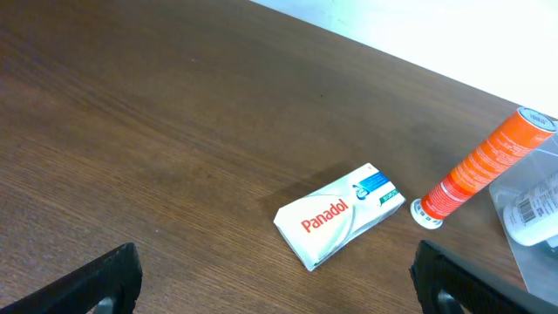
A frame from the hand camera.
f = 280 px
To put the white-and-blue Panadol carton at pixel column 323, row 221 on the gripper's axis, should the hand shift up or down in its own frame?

down

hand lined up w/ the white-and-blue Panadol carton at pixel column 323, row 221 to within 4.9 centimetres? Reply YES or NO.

NO

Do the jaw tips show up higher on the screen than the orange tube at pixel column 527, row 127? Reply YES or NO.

NO

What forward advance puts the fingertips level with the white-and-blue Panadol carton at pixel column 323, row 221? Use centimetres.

11.4

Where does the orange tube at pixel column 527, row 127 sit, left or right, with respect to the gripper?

right

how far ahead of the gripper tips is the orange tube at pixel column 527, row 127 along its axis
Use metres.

0.116

